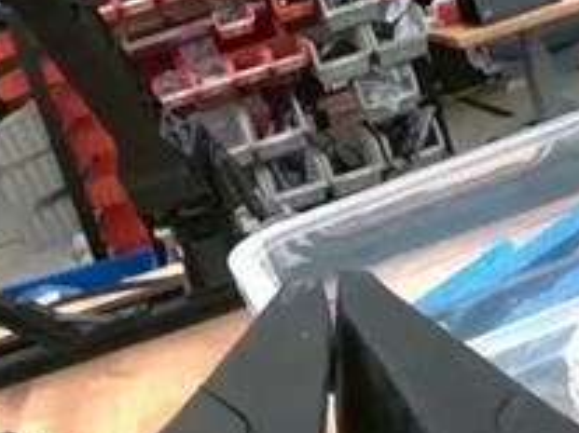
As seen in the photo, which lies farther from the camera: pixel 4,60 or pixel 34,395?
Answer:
Pixel 4,60 lies farther out.
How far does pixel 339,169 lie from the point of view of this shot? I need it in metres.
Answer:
Around 2.471 metres.
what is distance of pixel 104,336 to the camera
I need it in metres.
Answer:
That's 0.761 metres.
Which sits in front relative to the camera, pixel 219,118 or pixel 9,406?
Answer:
Pixel 9,406, by the look of it.
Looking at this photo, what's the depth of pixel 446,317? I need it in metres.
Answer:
Roughly 0.412 metres from the viewpoint.
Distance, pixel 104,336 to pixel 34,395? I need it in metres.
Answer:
That's roughly 0.075 metres.
